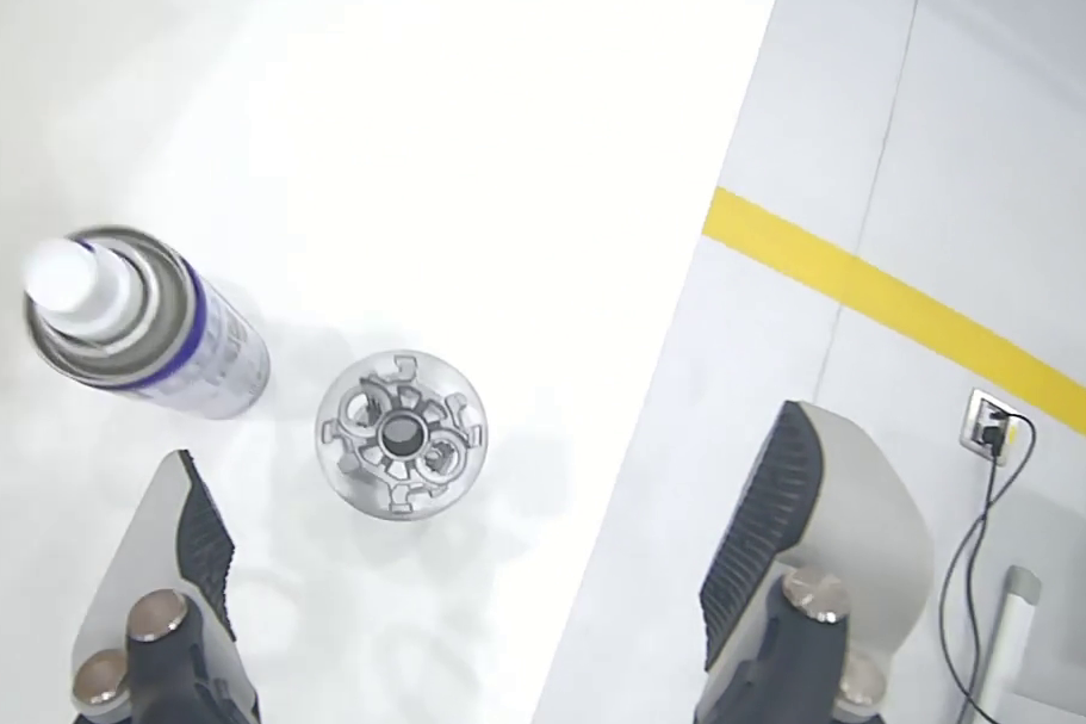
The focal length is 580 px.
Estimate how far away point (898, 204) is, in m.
1.08
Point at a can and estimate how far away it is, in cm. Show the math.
Pixel: (141, 329)
Edges: (126, 395), (166, 246)
Span in the image = √((166 − 126)² + (395 − 246)²) = 154 px
Real span ≈ 4.1 cm
Depth = focal length × real span ÷ span in the image = 580 × 4.1 ÷ 154 = 15.4 cm
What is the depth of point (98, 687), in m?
0.08
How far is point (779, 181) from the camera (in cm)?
103.5
